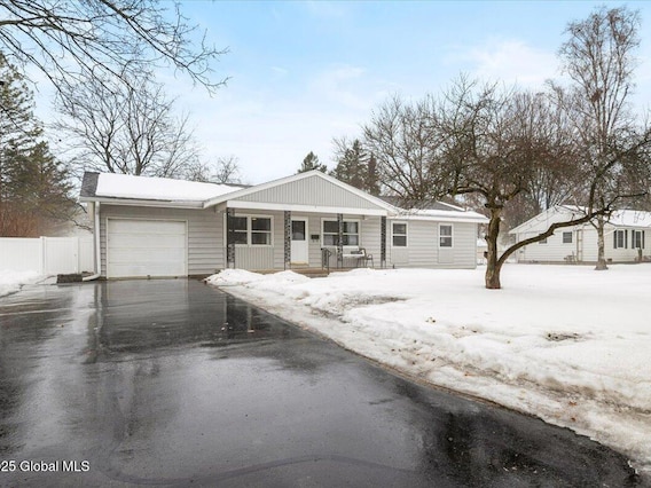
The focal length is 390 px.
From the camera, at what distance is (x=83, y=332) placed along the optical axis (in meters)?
5.88

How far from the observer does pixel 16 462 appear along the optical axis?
2349mm

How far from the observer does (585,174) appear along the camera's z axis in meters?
8.35

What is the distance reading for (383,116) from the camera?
1202 inches

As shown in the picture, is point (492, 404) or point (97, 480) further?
point (492, 404)

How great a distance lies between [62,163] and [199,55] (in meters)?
28.5

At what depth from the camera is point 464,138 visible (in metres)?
8.93

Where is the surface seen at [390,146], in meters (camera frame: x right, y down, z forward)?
(4.98, -7.49, 29.81)

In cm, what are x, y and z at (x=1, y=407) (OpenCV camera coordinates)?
(-253, 128, 317)

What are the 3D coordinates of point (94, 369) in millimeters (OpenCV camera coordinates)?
(-2368, 1290, 4115)

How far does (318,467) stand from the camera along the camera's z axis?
7.38ft

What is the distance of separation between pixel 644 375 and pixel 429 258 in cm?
1645

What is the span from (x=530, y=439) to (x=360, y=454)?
1172 mm

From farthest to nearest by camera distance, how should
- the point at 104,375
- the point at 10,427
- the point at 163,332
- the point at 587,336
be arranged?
the point at 163,332 → the point at 587,336 → the point at 104,375 → the point at 10,427

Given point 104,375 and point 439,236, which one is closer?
point 104,375

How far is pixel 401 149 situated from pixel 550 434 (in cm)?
2822

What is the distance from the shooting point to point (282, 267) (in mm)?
16277

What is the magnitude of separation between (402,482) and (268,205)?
43.5 ft

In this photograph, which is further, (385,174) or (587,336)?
(385,174)

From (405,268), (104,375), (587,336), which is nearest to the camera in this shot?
(104,375)

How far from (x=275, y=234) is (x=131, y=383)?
12887 millimetres

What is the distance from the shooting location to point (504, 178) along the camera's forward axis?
8588mm

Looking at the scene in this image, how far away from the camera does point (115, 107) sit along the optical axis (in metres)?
7.59
